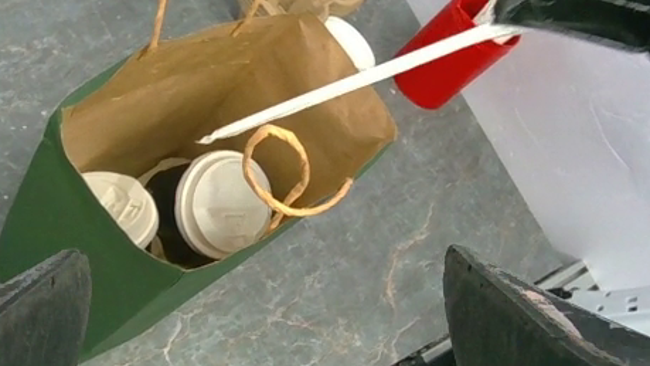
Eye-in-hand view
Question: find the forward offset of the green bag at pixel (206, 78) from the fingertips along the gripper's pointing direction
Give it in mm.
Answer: 271 mm

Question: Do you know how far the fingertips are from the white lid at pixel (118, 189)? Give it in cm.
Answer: 33.4 cm

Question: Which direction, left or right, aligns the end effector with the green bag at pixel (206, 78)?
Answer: left

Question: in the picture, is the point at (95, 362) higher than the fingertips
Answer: no

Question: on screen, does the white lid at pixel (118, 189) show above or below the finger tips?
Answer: above

